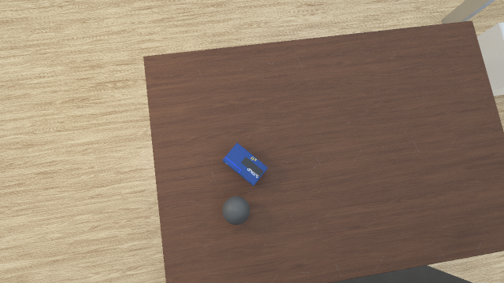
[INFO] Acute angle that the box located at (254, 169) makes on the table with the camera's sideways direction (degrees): 39
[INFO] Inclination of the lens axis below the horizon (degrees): 80
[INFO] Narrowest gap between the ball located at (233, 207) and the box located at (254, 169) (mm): 40
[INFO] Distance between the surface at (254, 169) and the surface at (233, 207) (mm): 108
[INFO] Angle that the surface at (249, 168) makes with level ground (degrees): 0
